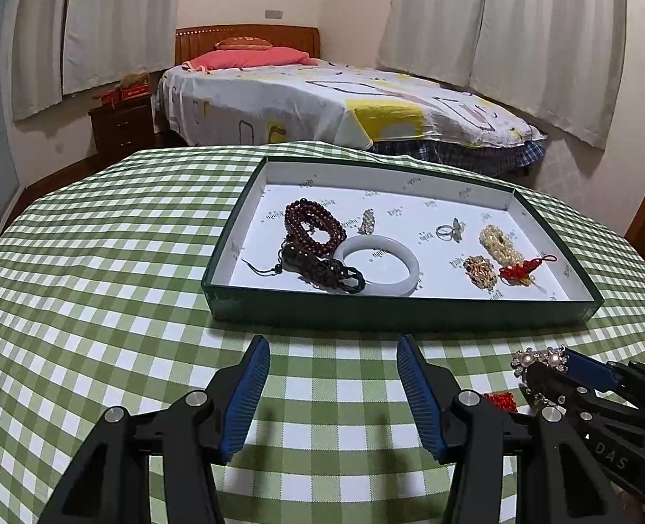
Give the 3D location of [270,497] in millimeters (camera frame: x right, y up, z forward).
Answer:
(-26, -113, 105)

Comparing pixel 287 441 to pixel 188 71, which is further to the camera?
pixel 188 71

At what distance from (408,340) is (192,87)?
1.52 meters

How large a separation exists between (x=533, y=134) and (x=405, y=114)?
3.704ft

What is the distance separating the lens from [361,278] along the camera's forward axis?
201 millimetres

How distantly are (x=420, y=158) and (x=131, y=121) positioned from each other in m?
1.92

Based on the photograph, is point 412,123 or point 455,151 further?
point 455,151

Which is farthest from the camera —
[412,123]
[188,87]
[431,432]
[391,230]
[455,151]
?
[188,87]

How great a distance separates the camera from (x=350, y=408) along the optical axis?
0.15m

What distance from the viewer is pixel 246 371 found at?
3.64 inches

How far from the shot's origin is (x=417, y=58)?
156.2 cm

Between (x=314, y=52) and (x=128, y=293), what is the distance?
2987 mm

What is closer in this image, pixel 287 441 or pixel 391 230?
pixel 287 441

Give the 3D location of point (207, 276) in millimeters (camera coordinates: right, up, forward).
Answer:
(-70, -9, 168)

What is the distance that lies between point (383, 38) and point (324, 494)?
2444 millimetres

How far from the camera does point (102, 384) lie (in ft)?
0.44

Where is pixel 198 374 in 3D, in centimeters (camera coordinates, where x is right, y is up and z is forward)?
(-7.4, -6.7, 15.4)

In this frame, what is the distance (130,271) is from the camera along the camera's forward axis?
0.703 feet

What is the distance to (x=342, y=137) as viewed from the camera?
1.688 feet

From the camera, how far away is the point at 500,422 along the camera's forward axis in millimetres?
60

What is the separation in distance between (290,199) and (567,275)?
0.31 meters

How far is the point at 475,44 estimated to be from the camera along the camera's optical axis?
1.25 meters

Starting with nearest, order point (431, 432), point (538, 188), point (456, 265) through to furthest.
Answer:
point (431, 432) < point (456, 265) < point (538, 188)
